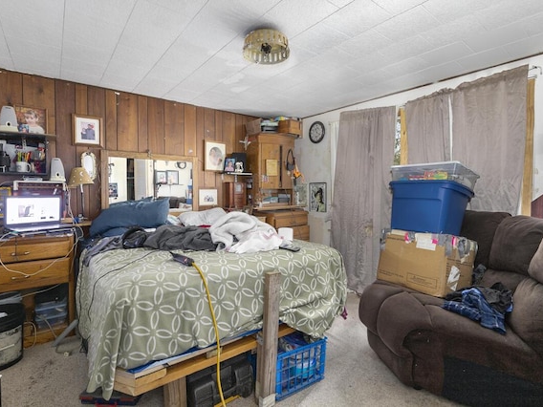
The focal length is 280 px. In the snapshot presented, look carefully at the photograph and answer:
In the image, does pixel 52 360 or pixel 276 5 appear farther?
pixel 52 360

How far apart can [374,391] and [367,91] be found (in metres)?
2.88

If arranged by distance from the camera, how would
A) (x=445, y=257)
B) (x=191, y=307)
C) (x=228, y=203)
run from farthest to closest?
(x=228, y=203) → (x=445, y=257) → (x=191, y=307)

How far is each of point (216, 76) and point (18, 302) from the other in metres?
2.56

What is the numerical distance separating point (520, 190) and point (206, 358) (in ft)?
8.85

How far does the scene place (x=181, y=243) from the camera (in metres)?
2.02

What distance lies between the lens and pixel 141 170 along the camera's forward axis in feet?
11.2

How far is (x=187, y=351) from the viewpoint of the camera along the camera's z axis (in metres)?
1.44

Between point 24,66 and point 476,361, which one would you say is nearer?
point 476,361

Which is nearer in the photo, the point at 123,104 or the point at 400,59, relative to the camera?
the point at 400,59

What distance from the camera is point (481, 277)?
2124 mm

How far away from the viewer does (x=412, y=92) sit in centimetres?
309

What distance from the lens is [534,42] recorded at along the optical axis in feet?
6.85

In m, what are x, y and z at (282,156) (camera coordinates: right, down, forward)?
(0.17, -0.70, 4.22)

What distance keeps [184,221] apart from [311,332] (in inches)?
69.3

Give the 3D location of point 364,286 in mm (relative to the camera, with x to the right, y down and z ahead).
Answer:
(1128, 998, 3409)

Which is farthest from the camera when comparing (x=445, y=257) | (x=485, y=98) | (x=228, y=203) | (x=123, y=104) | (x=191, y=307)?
(x=228, y=203)

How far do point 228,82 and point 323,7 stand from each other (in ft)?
4.80

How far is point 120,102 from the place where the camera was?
326 cm

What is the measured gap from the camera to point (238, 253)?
1.83 m

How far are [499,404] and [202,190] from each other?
3.45 metres

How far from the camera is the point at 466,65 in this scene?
250 centimetres

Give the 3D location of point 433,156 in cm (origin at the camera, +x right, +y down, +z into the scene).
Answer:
(164, -48, 284)
